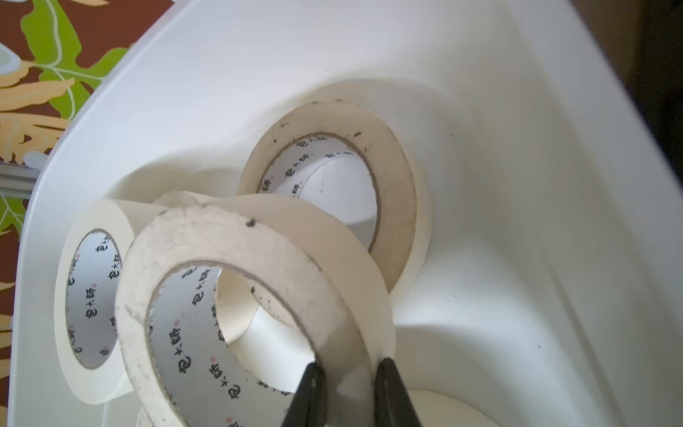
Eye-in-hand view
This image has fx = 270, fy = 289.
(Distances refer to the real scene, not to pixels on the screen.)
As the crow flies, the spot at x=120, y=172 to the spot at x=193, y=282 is 5.4 inches.
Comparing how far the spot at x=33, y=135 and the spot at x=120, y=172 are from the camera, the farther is the spot at x=33, y=135.
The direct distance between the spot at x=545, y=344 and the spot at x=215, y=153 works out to 9.1 inches.
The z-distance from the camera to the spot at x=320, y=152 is 6.8 inches.
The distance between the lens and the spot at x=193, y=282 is 4.8 inches.
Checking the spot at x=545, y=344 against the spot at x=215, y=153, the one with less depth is the spot at x=545, y=344.
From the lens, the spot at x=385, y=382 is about 3.1 inches away.
